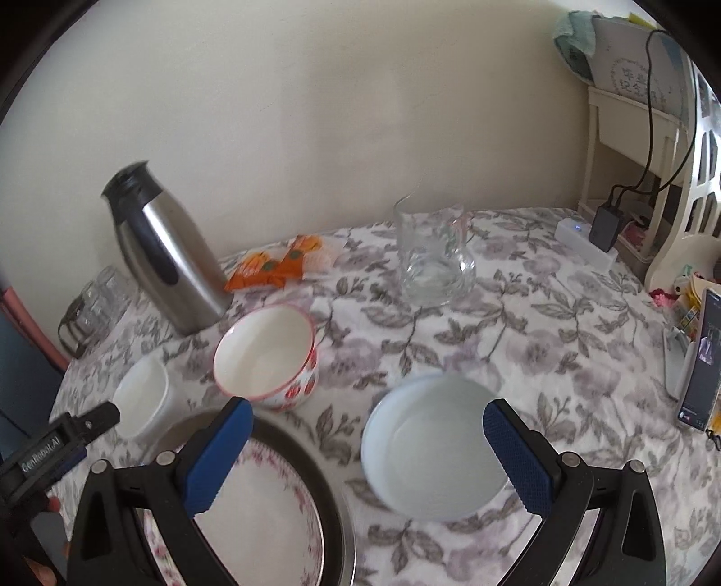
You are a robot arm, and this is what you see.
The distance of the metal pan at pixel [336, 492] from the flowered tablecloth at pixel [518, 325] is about 25.5 centimetres.
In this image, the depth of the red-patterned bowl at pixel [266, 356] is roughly 31.8 centimetres.
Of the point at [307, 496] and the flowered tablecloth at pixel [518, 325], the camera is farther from the flowered tablecloth at pixel [518, 325].
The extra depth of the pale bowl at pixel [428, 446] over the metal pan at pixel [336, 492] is 4.6 centimetres.
